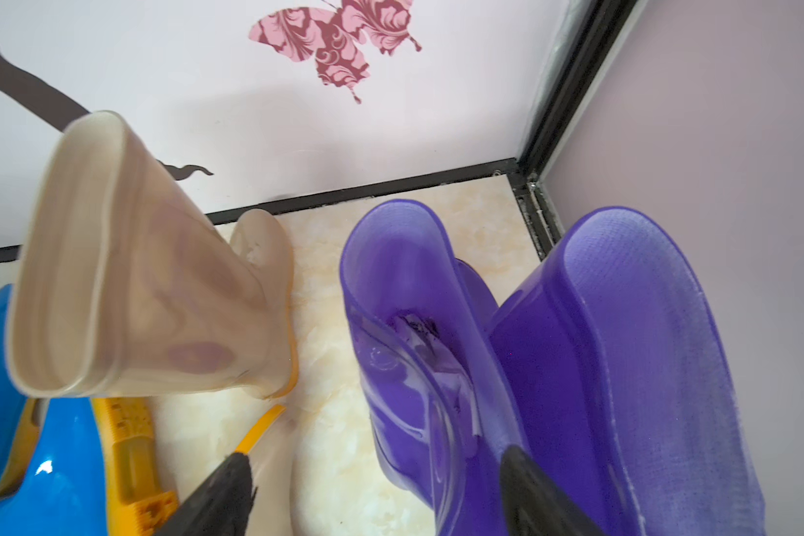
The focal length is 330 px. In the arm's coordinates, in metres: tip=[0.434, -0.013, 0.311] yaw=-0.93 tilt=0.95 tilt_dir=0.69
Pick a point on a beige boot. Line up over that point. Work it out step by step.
Beige boot: pixel (147, 310)
Spot straight below the gripper: (381, 468)
Gap right in the picture ≈ -0.129 m
Gap up in the picture ≈ 0.068 m
Picture right, in the arm's axes = (cos(yaw), sin(yaw)) = (cos(-0.93), sin(-0.93)) = (0.598, -0.802)
Picture up, in the arm's axes = (-sin(yaw), cos(yaw)) = (0.802, 0.598)
Move = gap right × picture right + gap up × picture up = -0.129 × (0.598, -0.802) + 0.068 × (0.802, 0.598) = (-0.023, 0.144) m
Target = tip + move = (0.434, -0.013) + (-0.023, 0.144) = (0.411, 0.131) m
Length of the move = √((-0.023)² + 0.144²) = 0.146 m
Lined up already (within 0.02 m)? 0.146 ≥ 0.02, so no
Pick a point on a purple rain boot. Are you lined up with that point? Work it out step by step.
Purple rain boot: pixel (606, 345)
Spot straight below the gripper: (381, 468)
Gap right in the picture ≈ 0.092 m
Gap up in the picture ≈ 0.042 m
Picture right, in the arm's axes = (cos(yaw), sin(yaw)) = (cos(-0.93), sin(-0.93)) = (0.598, -0.802)
Picture up, in the arm's axes = (-sin(yaw), cos(yaw)) = (0.802, 0.598)
Move = gap right × picture right + gap up × picture up = 0.092 × (0.598, -0.802) + 0.042 × (0.802, 0.598) = (0.089, -0.049) m
Target = tip + move = (0.434, -0.013) + (0.089, -0.049) = (0.523, -0.062) m
Length of the move = √(0.089² + (-0.049)²) = 0.102 m
Lined up (within 0.02 m)? 0.102 ≥ 0.02, so no
